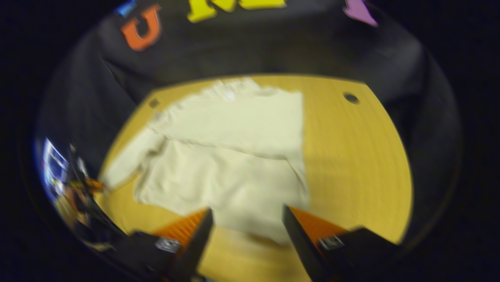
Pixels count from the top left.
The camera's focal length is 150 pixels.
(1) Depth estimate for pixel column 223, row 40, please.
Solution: 42.2 centimeters.
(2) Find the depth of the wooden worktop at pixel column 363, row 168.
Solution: 24.7 centimeters.
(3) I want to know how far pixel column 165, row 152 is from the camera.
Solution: 35.1 centimeters.
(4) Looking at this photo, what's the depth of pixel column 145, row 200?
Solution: 27.3 centimeters.
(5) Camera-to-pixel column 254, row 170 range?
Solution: 27.8 centimeters.
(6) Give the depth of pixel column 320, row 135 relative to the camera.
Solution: 32.2 centimeters.
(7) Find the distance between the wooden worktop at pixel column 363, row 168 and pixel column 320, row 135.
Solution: 14.3 centimeters.
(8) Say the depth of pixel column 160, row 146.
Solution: 35.8 centimeters.
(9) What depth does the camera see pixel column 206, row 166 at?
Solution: 28.4 centimeters.
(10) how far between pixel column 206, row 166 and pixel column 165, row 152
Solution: 16.4 centimeters.
